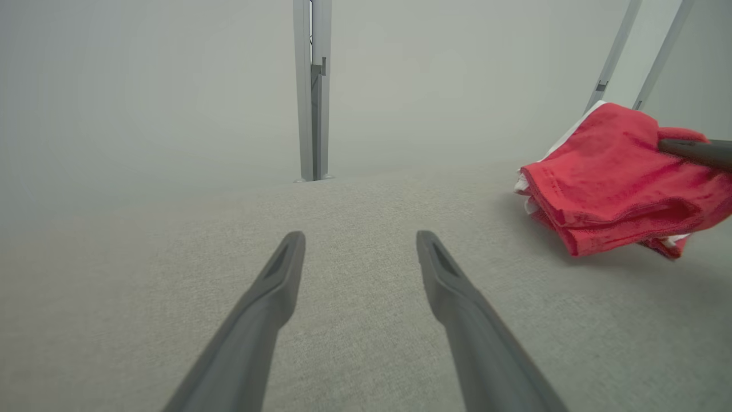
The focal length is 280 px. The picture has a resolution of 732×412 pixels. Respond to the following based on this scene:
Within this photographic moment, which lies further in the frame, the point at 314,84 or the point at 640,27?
the point at 640,27

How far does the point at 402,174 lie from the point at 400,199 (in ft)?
0.31

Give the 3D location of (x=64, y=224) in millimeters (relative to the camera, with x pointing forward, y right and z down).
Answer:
(259, -293, 4)

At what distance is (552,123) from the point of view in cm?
94.0

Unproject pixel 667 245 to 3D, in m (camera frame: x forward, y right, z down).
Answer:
(0.279, 0.316, 0.027)

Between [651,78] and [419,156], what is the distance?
2.653ft

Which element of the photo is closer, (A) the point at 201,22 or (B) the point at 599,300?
(B) the point at 599,300

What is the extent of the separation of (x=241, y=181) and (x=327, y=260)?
0.47m

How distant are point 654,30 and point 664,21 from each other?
1.18 inches

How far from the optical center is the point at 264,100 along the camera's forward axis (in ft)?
1.81

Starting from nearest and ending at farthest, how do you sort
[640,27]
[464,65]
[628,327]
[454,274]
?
1. [454,274]
2. [628,327]
3. [464,65]
4. [640,27]

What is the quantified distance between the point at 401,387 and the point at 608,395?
0.411ft

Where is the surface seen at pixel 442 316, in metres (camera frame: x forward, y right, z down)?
(0.079, 0.022, 0.028)

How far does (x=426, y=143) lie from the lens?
0.77 m

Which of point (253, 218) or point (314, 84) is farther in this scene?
point (314, 84)

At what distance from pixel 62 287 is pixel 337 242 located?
0.20 metres

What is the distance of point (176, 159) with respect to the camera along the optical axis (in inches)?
21.11

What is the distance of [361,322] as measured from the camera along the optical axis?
0.18 m

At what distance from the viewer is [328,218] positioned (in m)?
0.29

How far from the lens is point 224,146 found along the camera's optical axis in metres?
0.56

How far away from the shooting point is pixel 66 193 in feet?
1.58

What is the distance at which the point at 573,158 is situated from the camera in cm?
28.1

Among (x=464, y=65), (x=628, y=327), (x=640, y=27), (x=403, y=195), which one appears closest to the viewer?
(x=628, y=327)
